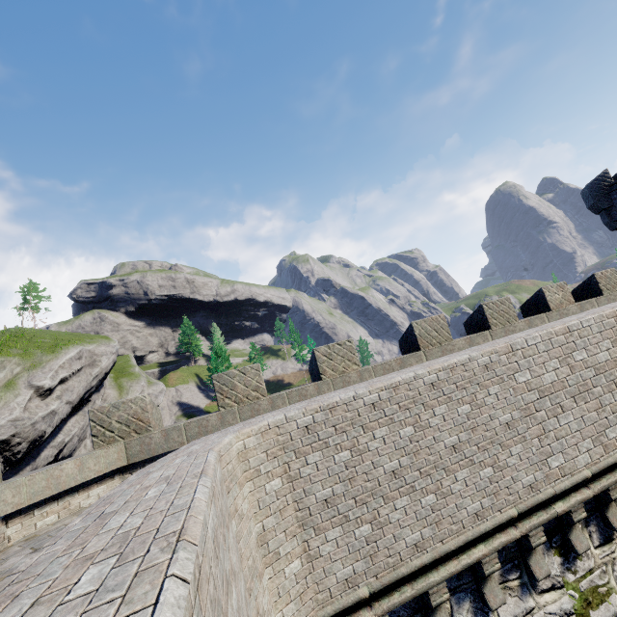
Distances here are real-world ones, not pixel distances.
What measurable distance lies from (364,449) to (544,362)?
3.94 m

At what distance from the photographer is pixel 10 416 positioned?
28922 mm

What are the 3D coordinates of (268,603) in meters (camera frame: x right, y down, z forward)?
(-0.47, 3.47, 3.63)

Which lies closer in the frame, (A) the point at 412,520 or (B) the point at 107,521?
(B) the point at 107,521

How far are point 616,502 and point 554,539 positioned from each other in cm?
171

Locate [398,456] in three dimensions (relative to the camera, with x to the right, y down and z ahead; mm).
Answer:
(1390, 2282, 4758)

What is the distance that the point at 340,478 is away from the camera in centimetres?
448

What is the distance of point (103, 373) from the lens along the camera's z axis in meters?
42.0

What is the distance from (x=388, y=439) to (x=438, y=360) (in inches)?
80.7

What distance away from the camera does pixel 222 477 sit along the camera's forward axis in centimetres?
324

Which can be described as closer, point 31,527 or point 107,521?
point 107,521

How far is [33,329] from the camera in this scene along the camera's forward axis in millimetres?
45375

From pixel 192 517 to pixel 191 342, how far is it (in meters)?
77.6

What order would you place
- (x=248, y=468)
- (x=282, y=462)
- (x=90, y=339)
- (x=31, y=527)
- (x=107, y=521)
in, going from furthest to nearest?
1. (x=90, y=339)
2. (x=31, y=527)
3. (x=282, y=462)
4. (x=248, y=468)
5. (x=107, y=521)

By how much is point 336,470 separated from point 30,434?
3891 centimetres

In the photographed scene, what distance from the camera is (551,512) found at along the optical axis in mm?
5234

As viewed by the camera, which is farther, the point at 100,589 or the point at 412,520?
the point at 412,520

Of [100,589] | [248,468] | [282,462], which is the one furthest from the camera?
[282,462]

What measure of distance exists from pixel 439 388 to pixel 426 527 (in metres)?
2.07

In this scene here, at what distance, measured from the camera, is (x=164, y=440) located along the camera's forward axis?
7.56 m

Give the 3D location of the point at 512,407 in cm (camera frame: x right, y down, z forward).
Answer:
(359, 174, 543)

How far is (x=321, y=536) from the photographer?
4.25 m

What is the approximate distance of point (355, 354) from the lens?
31.6 feet
